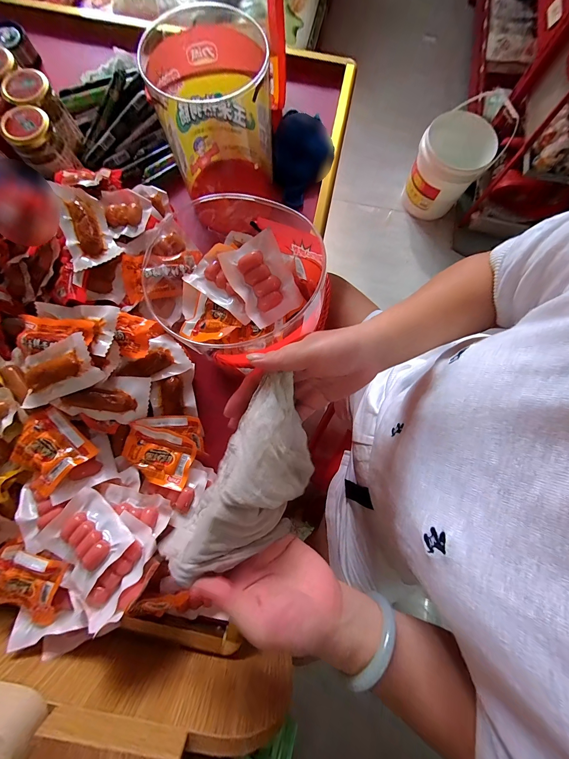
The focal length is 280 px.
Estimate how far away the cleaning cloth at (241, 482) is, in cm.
26.4
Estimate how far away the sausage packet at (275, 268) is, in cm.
31.3
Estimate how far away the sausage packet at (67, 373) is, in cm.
33.0
